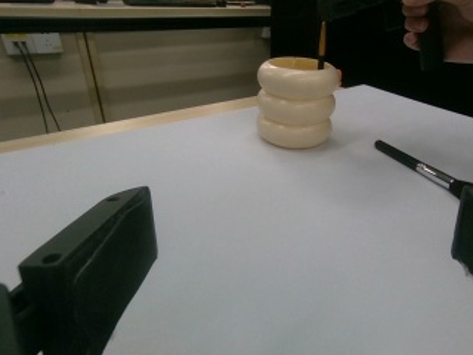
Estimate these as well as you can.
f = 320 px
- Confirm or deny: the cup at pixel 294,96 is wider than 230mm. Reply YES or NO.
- NO
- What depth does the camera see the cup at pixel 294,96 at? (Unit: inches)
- around 14.9in
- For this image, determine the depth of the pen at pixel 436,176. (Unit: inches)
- around 14.1in
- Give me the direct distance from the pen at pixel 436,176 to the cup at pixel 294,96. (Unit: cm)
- around 18.5cm
